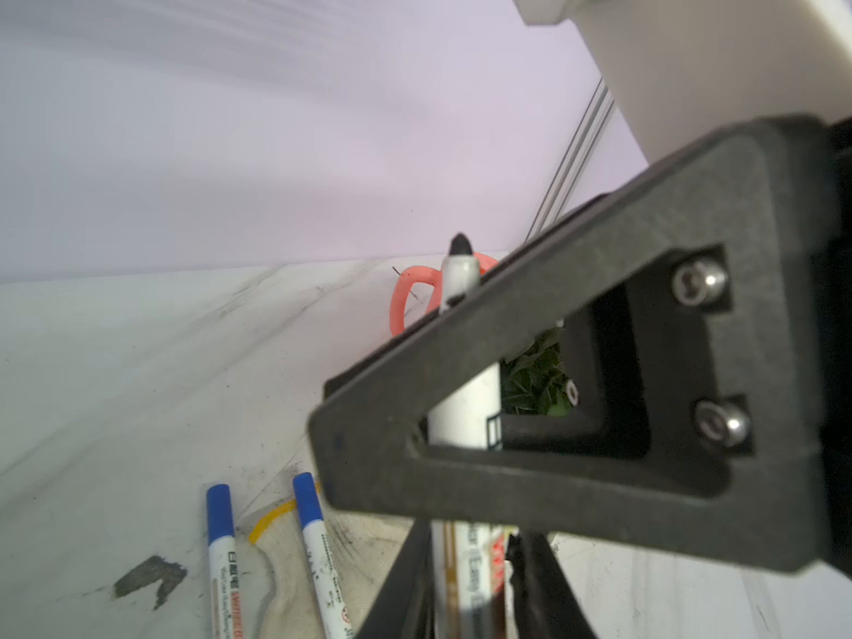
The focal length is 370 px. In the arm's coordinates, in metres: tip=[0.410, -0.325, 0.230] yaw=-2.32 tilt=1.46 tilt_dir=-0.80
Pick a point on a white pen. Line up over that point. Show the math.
White pen: pixel (474, 569)
Where the gripper would land: (477, 537)
Gap right in the picture ≈ -0.006 m
Gap up in the picture ≈ -0.015 m
Picture right, in the arm's axes = (cos(yaw), sin(yaw)) = (cos(-2.32), sin(-2.32)) = (-0.681, -0.732)
Picture up, in the arm's axes = (-sin(yaw), cos(yaw)) = (0.732, -0.681)
Move = gap right × picture right + gap up × picture up = -0.006 × (-0.681, -0.732) + (-0.015) × (0.732, -0.681) = (-0.007, 0.015) m
New position = tip + move = (0.410, -0.325) + (-0.007, 0.015) = (0.403, -0.310) m
Distance to move = √((-0.007)² + 0.015²) = 0.017 m
Lined up already (within 0.02 m)? 0.017 < 0.02, so yes
